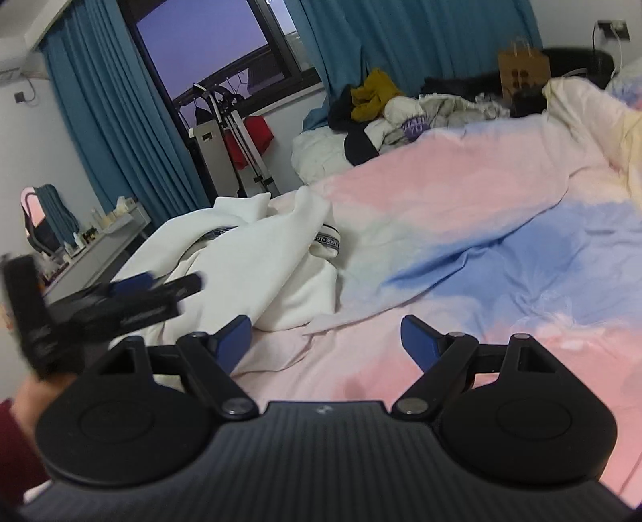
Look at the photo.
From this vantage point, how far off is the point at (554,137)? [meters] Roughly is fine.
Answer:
About 0.39 meters
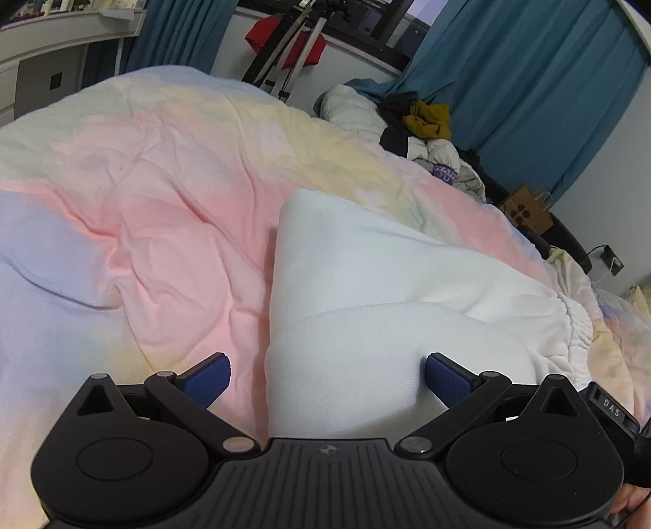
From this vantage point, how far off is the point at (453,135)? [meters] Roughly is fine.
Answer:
About 1.50 meters
